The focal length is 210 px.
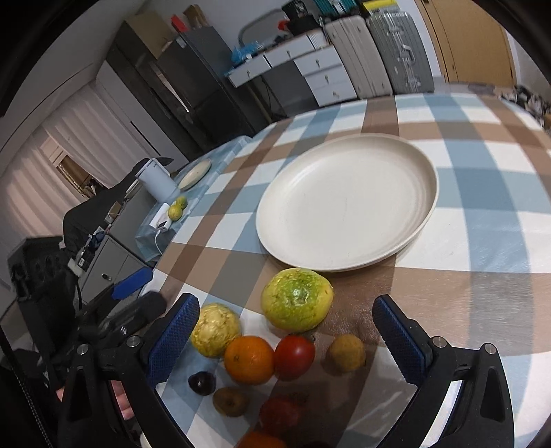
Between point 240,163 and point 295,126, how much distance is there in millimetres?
155

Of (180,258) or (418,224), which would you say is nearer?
(418,224)

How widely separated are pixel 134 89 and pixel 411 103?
125.17 inches

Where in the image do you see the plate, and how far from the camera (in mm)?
(348, 203), 215 mm

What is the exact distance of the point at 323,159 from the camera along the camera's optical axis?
10.60 inches

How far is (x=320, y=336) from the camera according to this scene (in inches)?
5.87

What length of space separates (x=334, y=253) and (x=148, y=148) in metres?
3.650

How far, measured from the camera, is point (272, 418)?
0.099 meters

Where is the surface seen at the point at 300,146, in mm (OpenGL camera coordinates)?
(28, 168, -362)

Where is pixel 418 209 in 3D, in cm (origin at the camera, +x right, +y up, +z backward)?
(12.0, 2.6, -16.3)

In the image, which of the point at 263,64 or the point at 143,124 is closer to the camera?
the point at 263,64

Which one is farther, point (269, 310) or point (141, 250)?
point (141, 250)

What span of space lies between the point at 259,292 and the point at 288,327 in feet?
0.252

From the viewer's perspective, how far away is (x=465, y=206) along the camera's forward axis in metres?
0.143

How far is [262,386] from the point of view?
14.1 centimetres

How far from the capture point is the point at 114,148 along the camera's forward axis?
225.0cm

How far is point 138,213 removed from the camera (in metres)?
1.052

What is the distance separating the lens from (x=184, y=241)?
0.358 metres

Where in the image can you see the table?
[481,214]
